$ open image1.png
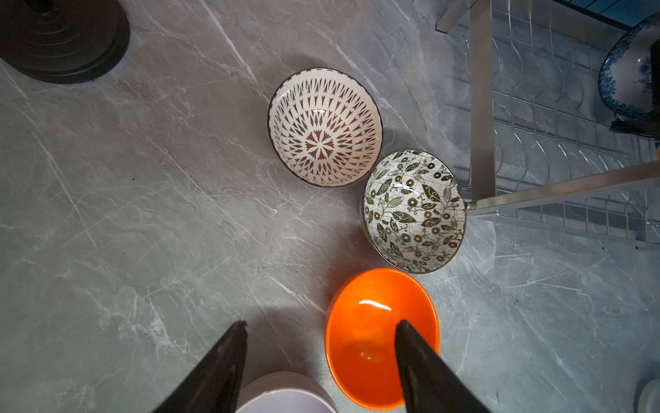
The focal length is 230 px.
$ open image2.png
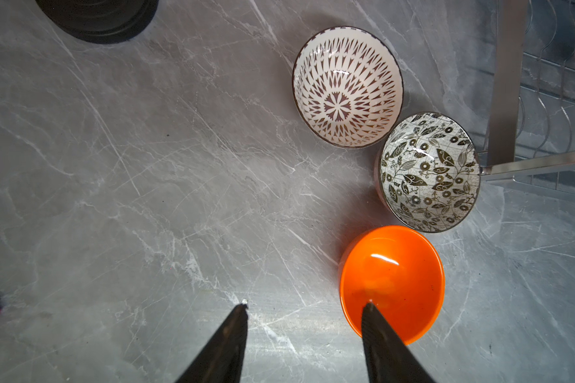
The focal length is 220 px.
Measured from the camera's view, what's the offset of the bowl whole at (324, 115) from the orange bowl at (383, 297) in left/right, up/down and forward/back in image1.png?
0.061 m to the left / 0.184 m up / 0.027 m forward
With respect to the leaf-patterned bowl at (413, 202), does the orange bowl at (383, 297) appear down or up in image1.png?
Down
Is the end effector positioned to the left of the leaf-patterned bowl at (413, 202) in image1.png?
Yes
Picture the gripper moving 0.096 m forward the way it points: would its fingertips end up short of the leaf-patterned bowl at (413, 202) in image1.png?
Yes
